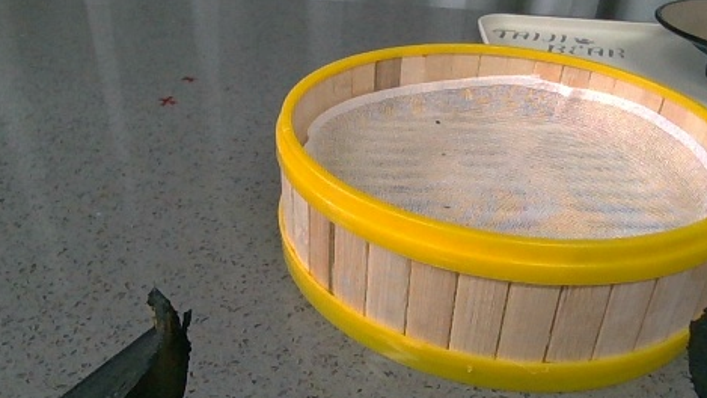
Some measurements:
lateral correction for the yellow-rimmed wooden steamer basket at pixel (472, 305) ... Right.
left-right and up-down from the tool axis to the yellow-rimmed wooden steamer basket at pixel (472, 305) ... 2.4 cm right, 6.5 cm down.
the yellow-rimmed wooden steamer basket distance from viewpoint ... 21.2 cm.
